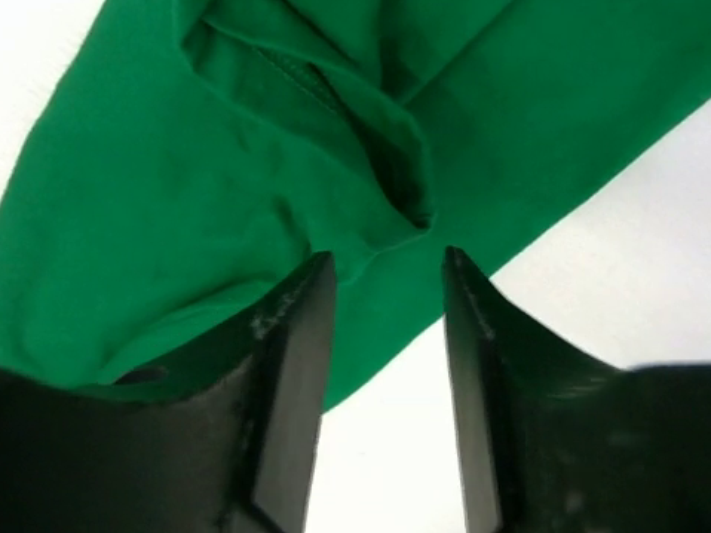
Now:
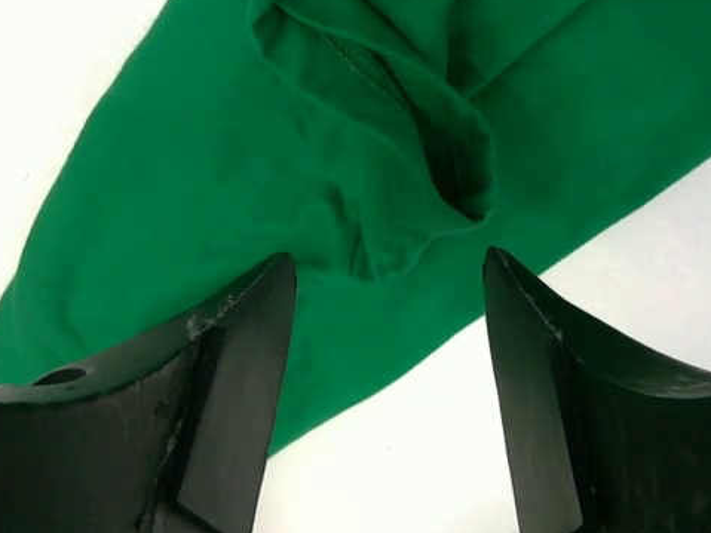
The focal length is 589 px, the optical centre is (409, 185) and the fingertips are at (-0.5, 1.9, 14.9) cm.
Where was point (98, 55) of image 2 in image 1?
[29, 76]
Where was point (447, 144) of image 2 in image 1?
[384, 152]
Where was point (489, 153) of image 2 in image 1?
[423, 160]
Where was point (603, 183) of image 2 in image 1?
[547, 179]
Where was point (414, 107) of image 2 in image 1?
[351, 115]
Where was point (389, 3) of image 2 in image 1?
[317, 12]
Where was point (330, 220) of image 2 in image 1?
[279, 232]
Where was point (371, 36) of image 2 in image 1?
[302, 46]
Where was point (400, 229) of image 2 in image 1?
[346, 240]
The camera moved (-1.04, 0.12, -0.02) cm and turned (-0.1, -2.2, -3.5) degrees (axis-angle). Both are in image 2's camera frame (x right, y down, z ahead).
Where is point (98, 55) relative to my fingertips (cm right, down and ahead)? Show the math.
In image 1: (29, 76)
Lens distortion: small
Corrected for the turn = (29, 76) rotated by (0.1, 2.2, 3.5) degrees = (67, 56)
Shift in x = 67 - 98 = -31 px
Pixels from centre = 67 - 409 = -342 px
Depth = (focal length · move right - pixels from centre · move ahead) / shift = (589 · (-1.04) - (-342) · (-0.02)) / (-31) = (-612.56 - 6.84) / (-31) = -619.4 / (-31) = 20.0 cm
Right of the camera ≈ -10.7 cm
Down from the camera ≈ -4.5 cm
Offset = (right, down, depth) - fingertips = (-10.7, -4.5, 20.0) - (-0.5, 1.9, 14.9) = (-10.2, -6.4, 5.1) cm
Is that point where the fingertips would close? no
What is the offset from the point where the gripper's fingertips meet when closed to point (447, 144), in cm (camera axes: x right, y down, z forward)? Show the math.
In image 1: (384, 152)
Lens distortion: small
Corrected for the turn = (384, 152) rotated by (0.1, 2.2, 3.5) degrees = (409, 150)
Shift in x = 409 - 447 = -38 px
Pixels from centre = 409 - 409 = 0 px
Depth = (focal length · move right - pixels from centre · move ahead) / shift = (589 · (-1.04) - 0 · (-0.02)) / (-38) = (-612.56 - 0) / (-38) = -612.56 / (-38) = 16.1 cm
Right of the camera = (x - centre x) · depth / focal length = (447 - 409) · 16.1 / 589 = 1.0 cm
Down from the camera = (y - centre y) · depth / focal length = (144 - 185) · 16.1 / 589 = -1.1 cm
Offset = (right, down, depth) - fingertips = (1.0, -1.1, 16.1) - (-0.5, 1.9, 14.9) = (1.5, -3.0, 1.2) cm
Is that point where the fingertips would close? no
